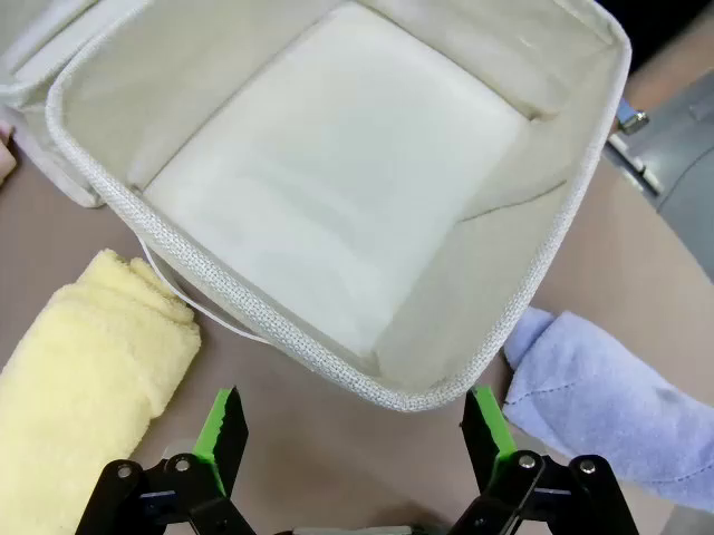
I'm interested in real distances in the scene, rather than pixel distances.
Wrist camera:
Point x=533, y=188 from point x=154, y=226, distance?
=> 18.3 centimeters
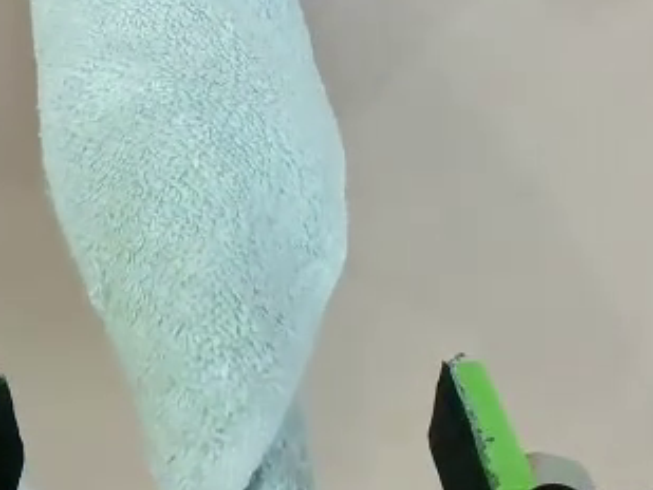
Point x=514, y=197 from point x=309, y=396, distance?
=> 12.8 centimeters
